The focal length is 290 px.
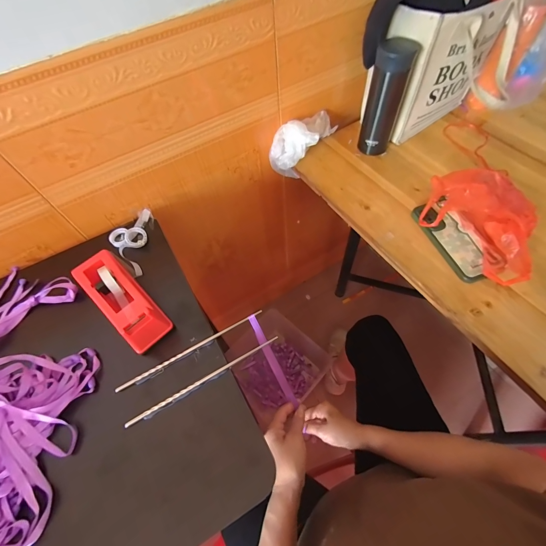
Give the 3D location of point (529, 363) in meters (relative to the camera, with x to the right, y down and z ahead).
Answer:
(0.352, 0.124, 0.396)

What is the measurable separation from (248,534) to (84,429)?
33.9 cm

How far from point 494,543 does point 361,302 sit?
1074 mm

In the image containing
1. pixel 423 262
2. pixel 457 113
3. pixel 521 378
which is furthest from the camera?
pixel 457 113

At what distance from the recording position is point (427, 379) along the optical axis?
1.122 m

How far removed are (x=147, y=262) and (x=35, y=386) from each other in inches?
9.18

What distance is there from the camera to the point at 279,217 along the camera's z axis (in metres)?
0.864

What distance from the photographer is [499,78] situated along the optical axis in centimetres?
56.8

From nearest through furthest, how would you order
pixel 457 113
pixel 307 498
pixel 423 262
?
pixel 423 262 < pixel 307 498 < pixel 457 113

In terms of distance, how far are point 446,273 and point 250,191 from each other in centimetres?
46.5

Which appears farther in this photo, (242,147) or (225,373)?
(242,147)

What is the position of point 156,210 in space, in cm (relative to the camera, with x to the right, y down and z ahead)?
(-24.2, -13.1, 60.1)

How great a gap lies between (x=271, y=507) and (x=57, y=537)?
25.3 centimetres

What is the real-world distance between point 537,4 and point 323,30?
1.340 feet

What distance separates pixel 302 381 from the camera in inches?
43.18

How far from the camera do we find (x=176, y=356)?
0.411m

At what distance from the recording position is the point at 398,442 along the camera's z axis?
0.451 meters

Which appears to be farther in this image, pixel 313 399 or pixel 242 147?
pixel 313 399

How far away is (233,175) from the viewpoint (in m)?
0.648

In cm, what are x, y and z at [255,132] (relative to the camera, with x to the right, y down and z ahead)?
(-3.7, -29.1, 60.0)

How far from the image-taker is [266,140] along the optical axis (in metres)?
0.629

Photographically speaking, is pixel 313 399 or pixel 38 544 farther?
pixel 313 399

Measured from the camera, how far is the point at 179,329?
0.444m
